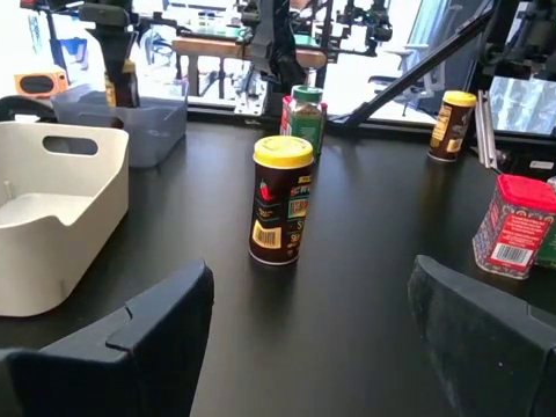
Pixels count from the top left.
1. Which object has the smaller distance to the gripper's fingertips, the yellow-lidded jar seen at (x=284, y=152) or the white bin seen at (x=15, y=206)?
the yellow-lidded jar
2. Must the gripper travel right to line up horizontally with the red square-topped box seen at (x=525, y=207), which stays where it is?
yep
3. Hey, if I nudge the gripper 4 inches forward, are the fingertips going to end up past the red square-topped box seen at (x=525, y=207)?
nope
